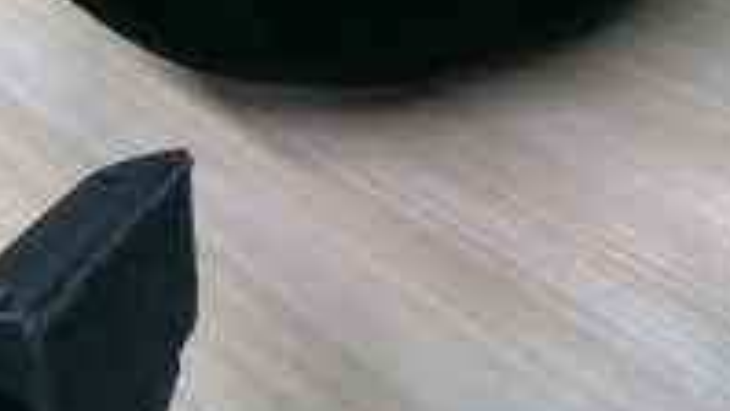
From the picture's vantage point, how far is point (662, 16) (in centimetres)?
17.8

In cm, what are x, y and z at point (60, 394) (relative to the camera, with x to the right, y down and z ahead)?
(-2.4, 1.5, 6.8)

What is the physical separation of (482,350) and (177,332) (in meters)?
0.060

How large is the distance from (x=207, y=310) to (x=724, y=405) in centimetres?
8.9

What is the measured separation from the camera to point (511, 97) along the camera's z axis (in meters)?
0.169

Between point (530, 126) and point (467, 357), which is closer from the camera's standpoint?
point (467, 357)

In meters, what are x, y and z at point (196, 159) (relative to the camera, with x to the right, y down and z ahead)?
(-0.035, -0.010, 0.170)

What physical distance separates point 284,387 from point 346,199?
0.128ft

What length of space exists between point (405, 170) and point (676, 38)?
7.0 cm

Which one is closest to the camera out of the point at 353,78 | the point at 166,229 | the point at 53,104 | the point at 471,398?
the point at 166,229

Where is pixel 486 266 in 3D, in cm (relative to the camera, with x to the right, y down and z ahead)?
(2.2, 1.1, 14.5)

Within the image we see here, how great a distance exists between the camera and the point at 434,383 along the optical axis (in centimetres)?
13.4

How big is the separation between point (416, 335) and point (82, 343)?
0.077 m

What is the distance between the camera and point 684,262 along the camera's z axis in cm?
14.0

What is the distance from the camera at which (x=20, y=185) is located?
172mm

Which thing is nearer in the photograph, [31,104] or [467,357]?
[467,357]

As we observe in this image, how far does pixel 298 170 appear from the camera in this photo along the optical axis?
16.4 centimetres

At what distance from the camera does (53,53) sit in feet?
0.645

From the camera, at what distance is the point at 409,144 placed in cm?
16.4

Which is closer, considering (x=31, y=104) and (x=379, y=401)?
(x=379, y=401)

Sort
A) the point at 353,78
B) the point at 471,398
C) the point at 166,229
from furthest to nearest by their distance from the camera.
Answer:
the point at 353,78 → the point at 471,398 → the point at 166,229

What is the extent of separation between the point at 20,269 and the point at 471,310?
0.086 m

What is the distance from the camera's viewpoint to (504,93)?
17.0cm
